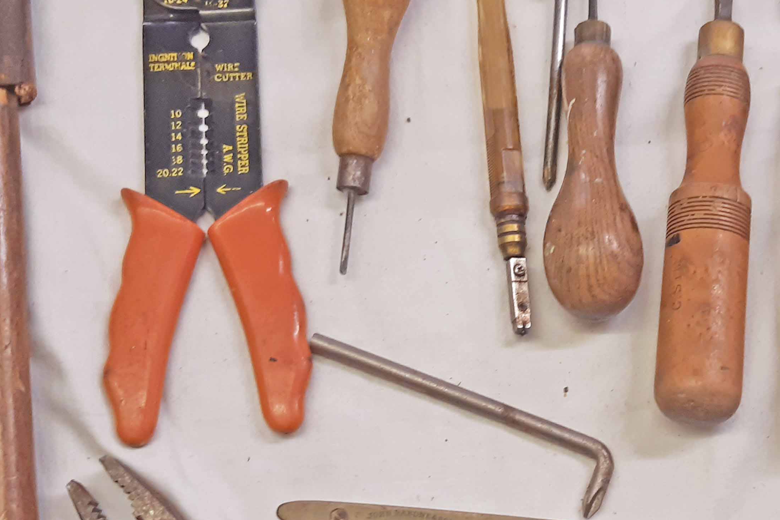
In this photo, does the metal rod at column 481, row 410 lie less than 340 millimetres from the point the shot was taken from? no
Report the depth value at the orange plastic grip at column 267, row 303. 512 millimetres
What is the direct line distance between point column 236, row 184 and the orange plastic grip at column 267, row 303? 56 millimetres
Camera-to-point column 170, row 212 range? 524 millimetres
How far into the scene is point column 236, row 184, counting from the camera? 533 millimetres
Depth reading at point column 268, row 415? 501 millimetres
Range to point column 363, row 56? 534 millimetres
